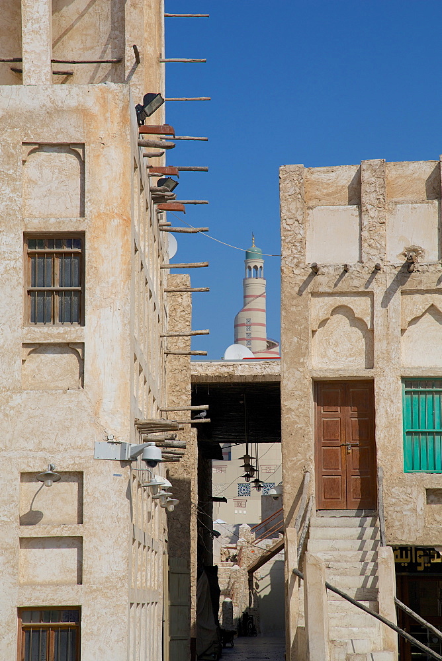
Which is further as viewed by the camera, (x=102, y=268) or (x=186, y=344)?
(x=186, y=344)

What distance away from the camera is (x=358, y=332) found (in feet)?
54.5

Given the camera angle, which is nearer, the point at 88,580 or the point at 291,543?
the point at 88,580

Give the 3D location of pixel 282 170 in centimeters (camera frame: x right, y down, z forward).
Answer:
(116, -303, 1712)

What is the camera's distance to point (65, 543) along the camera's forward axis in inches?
444

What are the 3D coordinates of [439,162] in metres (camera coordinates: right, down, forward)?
(4.06, -3.12, 16.83)

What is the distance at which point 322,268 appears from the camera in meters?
16.7

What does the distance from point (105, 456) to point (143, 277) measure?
3846 mm

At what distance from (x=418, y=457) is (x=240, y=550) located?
1931 centimetres

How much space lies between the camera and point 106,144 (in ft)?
39.2

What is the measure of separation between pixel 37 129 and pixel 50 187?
31.1 inches

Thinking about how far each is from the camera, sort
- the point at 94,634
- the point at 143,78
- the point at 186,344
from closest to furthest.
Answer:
the point at 94,634 → the point at 143,78 → the point at 186,344

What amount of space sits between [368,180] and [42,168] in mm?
7073

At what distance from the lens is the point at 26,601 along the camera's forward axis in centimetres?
1103

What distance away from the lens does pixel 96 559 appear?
1114 centimetres

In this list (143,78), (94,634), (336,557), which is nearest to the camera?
(94,634)

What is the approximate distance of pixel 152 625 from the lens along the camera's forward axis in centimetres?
1513

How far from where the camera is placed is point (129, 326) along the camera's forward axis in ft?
38.7

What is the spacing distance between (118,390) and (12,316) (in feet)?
5.46

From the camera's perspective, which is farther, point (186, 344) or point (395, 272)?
point (186, 344)

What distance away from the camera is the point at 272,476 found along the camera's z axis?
229 feet

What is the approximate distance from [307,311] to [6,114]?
6801mm

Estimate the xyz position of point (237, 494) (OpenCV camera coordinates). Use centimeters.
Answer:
(134, 1296, 7181)
